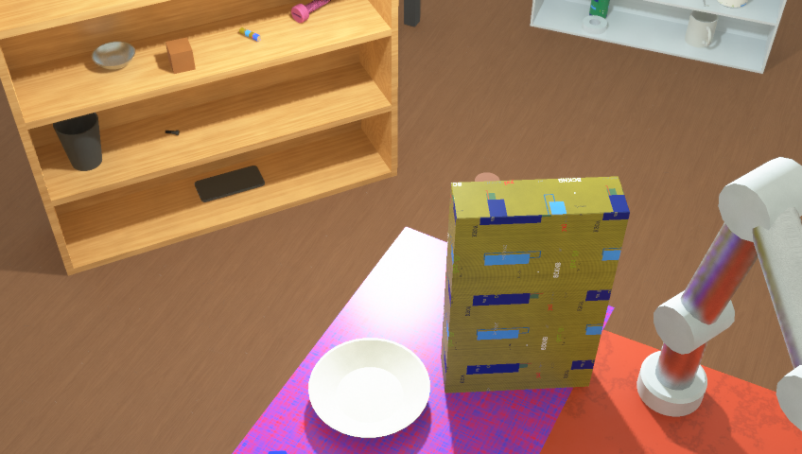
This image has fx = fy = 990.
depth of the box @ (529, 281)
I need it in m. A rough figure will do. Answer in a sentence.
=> The estimated depth of the box @ (529, 281) from the camera is 1.1 m.
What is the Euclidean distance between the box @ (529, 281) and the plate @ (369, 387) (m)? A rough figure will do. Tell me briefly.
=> Straight-line distance, the box @ (529, 281) to the plate @ (369, 387): 0.3 m.
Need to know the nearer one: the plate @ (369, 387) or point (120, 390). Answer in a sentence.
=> Of the plate @ (369, 387) and point (120, 390), the lower depth value goes to the plate @ (369, 387).
